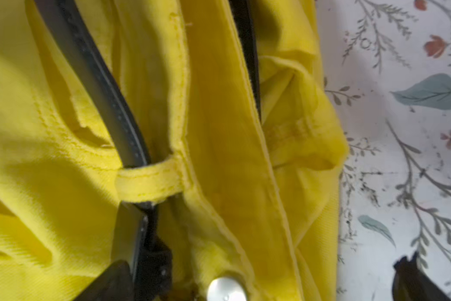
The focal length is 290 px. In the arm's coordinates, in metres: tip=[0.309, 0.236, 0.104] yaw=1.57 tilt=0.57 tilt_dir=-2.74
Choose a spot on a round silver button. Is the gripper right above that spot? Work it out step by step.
Round silver button: pixel (227, 298)
Spot straight below the gripper: (292, 225)
Error right in the picture ~ -0.018 m
Error up in the picture ~ -0.014 m
Picture right, in the arm's axes = (cos(yaw), sin(yaw)) = (cos(1.57), sin(1.57)) = (0.001, 1.000)
Picture up, in the arm's axes = (-sin(yaw), cos(yaw)) = (-1.000, 0.001)
Move = error right * picture right + error up * picture up = -0.018 * (0.001, 1.000) + (-0.014) * (-1.000, 0.001) = (0.014, -0.018) m
Goal = tip + move = (0.309, 0.236) + (0.014, -0.018) = (0.323, 0.218) m
Length of the move = sqrt(0.014**2 + (-0.018)**2) = 0.023 m
Lined up (within 0.02 m)? 0.023 >= 0.02, so no
